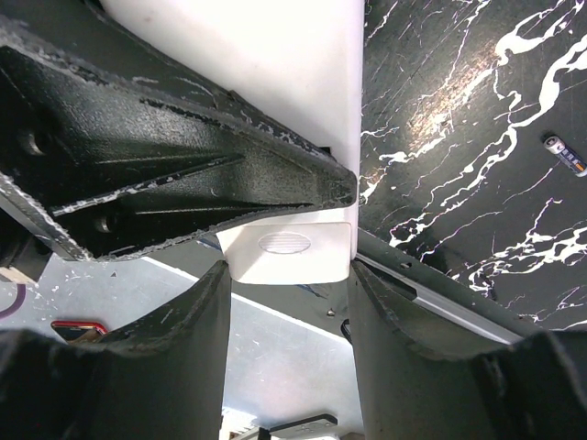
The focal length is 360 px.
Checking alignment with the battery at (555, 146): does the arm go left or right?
right
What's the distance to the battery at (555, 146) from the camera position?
255 mm
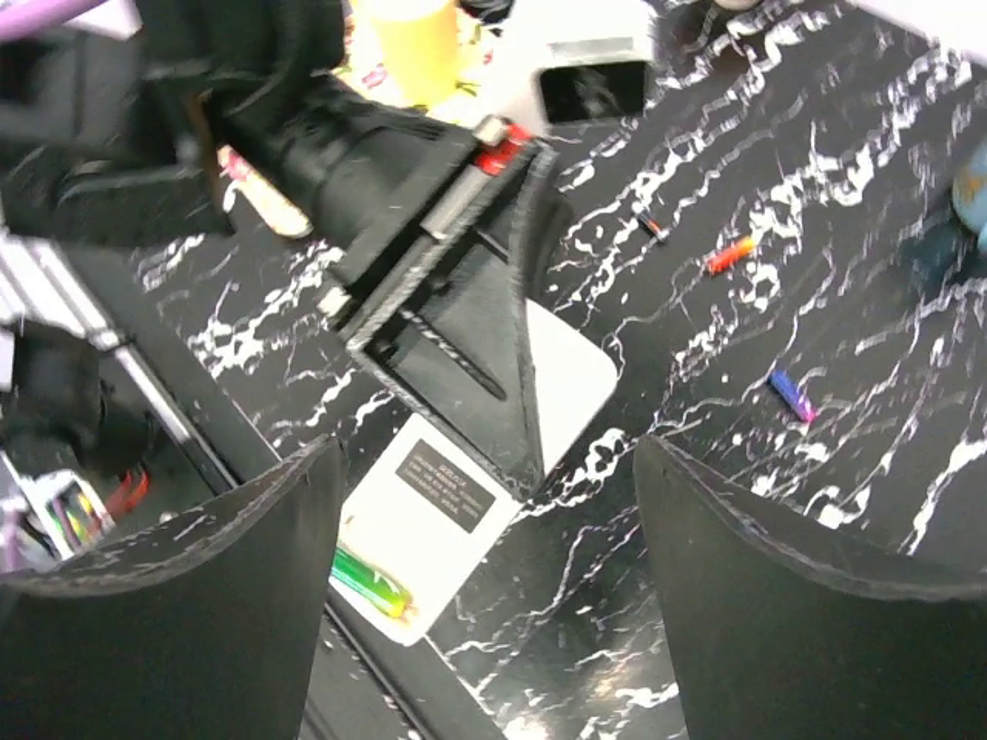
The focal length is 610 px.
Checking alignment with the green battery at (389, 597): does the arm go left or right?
left
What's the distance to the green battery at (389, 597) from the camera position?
221 mm
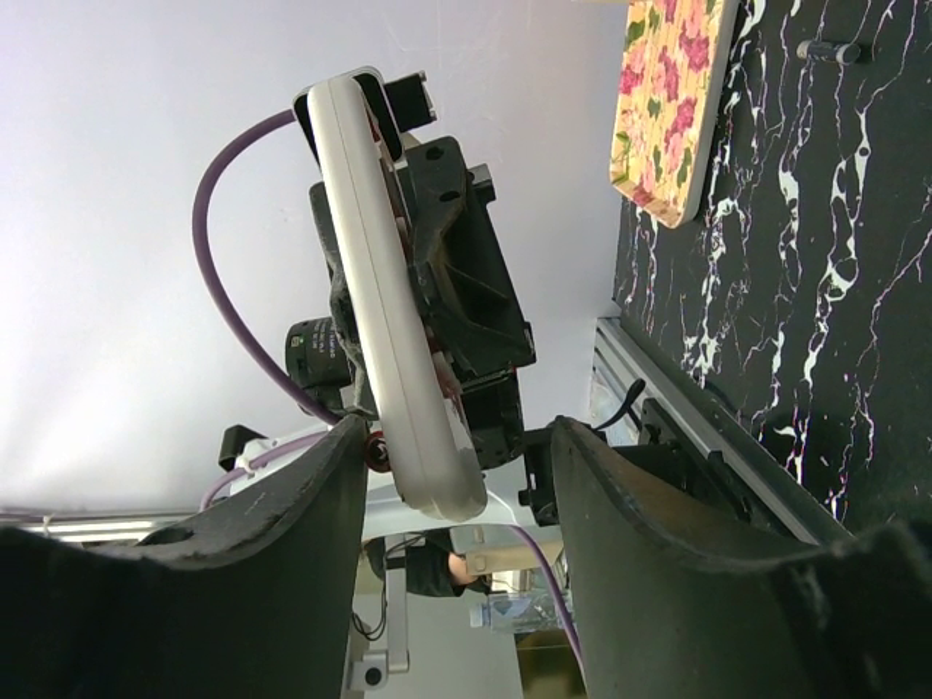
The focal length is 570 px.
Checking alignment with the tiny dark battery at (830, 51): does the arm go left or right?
right
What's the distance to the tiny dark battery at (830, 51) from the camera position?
307 mm
